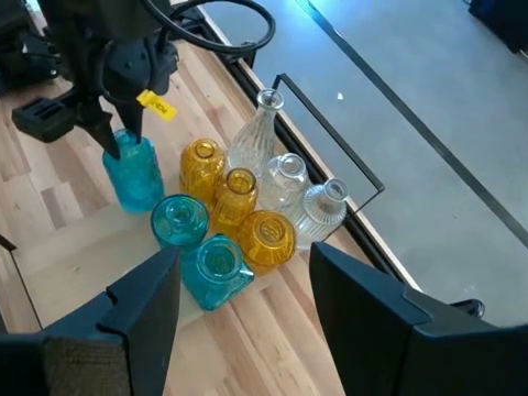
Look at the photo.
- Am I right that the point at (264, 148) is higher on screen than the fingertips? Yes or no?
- Yes.
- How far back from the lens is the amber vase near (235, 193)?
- The depth at the amber vase near (235, 193) is 0.418 metres.
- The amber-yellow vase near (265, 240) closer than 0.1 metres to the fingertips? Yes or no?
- no
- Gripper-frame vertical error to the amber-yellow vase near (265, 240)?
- The TCP, moving up or down in the end effector's frame to center on the amber-yellow vase near (265, 240), needs to go 0.131 metres down.
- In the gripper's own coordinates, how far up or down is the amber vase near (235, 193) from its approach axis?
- For the arm to point straight at the amber vase near (235, 193), its up/down shift in the tool frame is 0.086 metres down.
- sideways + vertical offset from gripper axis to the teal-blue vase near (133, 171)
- Aligning the claw with the teal-blue vase near (133, 171) in gripper coordinates takes 0.105 metres left and 0.064 metres down.
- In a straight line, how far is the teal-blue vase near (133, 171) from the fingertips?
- The distance separating the teal-blue vase near (133, 171) from the fingertips is 0.337 metres.
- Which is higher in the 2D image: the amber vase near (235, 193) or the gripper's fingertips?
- The amber vase near (235, 193) is higher in the 2D image.
